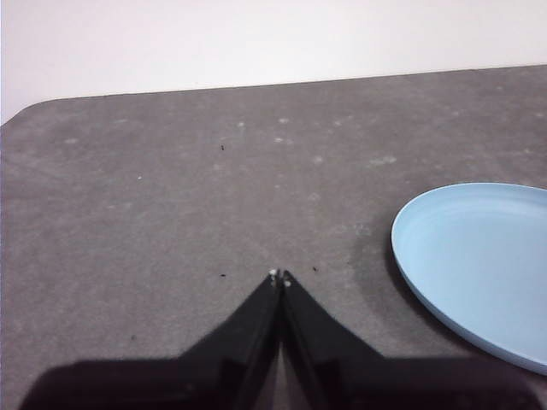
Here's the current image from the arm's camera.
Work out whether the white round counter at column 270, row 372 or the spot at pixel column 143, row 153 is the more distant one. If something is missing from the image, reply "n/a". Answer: n/a
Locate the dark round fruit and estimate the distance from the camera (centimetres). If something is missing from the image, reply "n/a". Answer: n/a
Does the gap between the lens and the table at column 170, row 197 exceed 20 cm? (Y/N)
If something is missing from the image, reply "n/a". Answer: Y
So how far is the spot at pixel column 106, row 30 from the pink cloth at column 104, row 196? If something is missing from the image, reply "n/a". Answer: n/a
